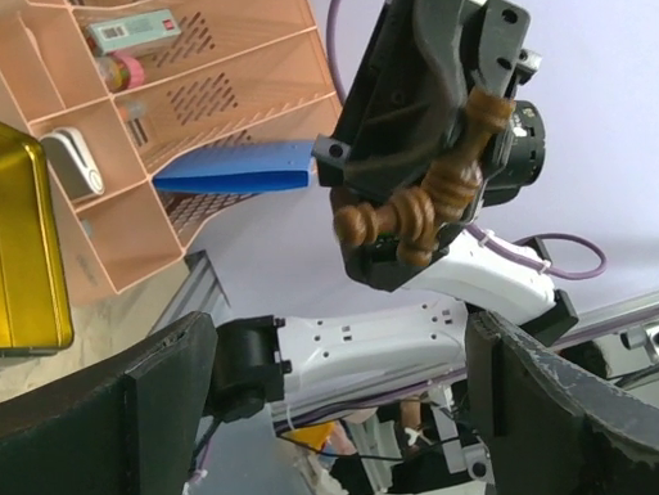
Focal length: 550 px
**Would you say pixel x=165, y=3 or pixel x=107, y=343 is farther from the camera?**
pixel x=165, y=3

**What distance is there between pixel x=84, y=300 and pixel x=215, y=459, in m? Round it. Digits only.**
0.28

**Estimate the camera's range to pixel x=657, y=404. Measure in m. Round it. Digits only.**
2.86

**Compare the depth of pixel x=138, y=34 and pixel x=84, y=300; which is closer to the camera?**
pixel x=84, y=300

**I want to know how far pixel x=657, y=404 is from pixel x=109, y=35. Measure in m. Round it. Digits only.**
3.20

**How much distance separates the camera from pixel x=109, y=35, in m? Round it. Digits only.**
0.63

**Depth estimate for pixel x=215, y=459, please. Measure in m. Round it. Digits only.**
0.68

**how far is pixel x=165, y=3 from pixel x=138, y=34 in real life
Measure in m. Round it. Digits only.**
0.05

